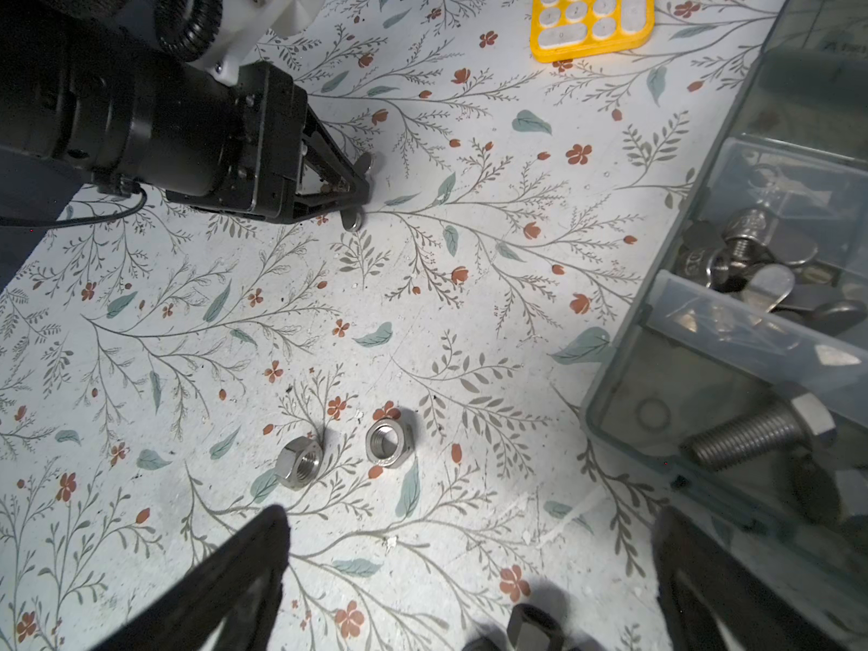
[request] What tool-frame translation puts the tip on the yellow calculator at (592, 27)? Roughly is fine. Don't use digits.
[reply] Right nine centimetres; up fourteen centimetres; forward twenty-six centimetres.
